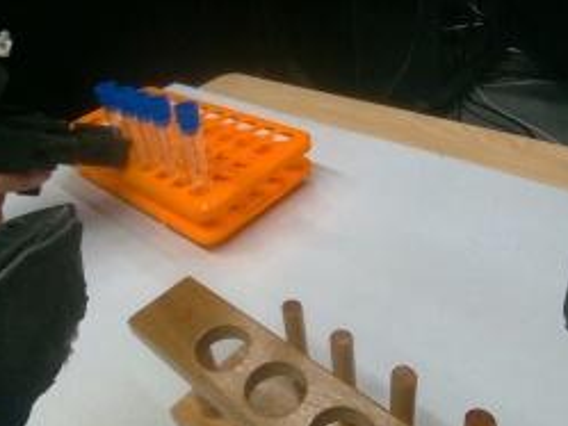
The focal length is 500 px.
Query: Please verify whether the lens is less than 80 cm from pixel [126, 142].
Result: yep
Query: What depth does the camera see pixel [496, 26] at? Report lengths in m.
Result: 1.892 m
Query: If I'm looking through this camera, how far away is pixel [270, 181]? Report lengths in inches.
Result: 15.9 in
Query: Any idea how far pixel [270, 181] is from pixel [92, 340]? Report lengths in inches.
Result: 7.0 in
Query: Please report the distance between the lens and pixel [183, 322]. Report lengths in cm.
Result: 21.0 cm
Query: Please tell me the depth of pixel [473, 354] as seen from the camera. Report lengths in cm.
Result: 27.7 cm
